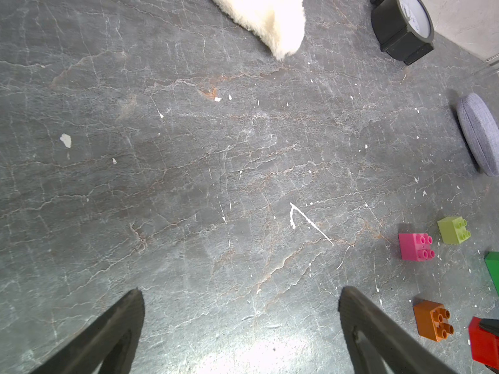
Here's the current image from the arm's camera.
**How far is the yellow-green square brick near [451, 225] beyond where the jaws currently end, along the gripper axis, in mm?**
Still 192 mm.

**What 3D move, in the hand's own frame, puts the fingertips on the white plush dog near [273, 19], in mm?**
Go 32 mm right, 129 mm up and 202 mm forward.

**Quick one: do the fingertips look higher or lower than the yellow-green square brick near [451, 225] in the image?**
The fingertips are lower in the image.

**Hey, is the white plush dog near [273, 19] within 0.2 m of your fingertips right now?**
no

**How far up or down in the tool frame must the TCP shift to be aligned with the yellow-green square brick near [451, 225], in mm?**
Go 108 mm down.

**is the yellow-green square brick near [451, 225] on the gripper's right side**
yes

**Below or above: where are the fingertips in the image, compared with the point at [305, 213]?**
The fingertips appear below the point at [305, 213] in the image.

